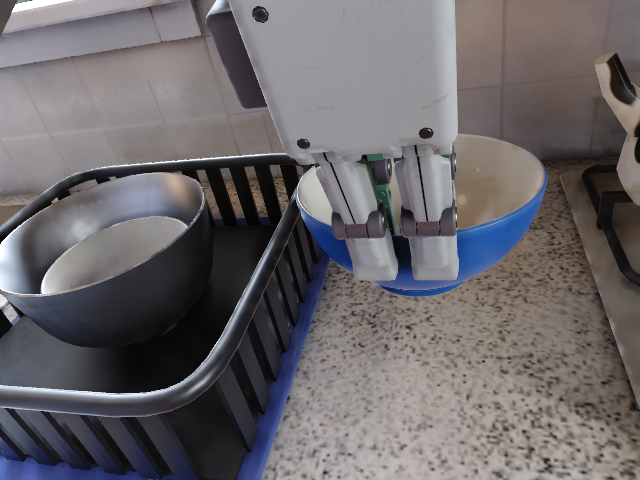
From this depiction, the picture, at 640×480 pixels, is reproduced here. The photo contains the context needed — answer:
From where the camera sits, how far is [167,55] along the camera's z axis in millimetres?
676

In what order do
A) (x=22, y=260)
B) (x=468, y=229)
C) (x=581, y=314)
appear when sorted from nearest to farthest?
(x=468, y=229) < (x=581, y=314) < (x=22, y=260)

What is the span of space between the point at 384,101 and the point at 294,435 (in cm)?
31.1

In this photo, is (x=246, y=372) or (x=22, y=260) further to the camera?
(x=22, y=260)

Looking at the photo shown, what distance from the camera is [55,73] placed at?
0.732m

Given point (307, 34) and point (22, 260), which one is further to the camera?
point (22, 260)

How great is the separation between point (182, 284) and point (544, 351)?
31.2cm

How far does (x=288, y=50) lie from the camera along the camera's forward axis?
0.129 m

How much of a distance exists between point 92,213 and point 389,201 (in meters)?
0.414

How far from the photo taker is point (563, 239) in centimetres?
50.9

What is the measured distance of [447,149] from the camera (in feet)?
0.500

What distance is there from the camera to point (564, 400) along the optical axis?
360mm

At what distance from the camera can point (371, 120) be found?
0.143 m

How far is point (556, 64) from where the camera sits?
57.6 centimetres

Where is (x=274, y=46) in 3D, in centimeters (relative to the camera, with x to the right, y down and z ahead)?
(-1.2, -5.1, 12.9)

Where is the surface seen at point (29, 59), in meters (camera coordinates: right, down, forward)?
(-0.428, -0.266, 0.717)

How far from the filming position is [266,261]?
39.1 centimetres

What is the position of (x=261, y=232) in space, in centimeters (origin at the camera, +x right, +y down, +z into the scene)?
(-7.3, -0.9, 60.9)

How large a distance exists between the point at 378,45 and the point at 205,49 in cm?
59.8

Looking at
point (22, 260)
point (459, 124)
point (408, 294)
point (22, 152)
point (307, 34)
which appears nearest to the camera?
point (307, 34)

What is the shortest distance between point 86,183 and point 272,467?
0.670 m

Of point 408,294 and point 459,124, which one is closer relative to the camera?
point 408,294

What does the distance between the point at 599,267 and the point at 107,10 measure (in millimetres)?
636
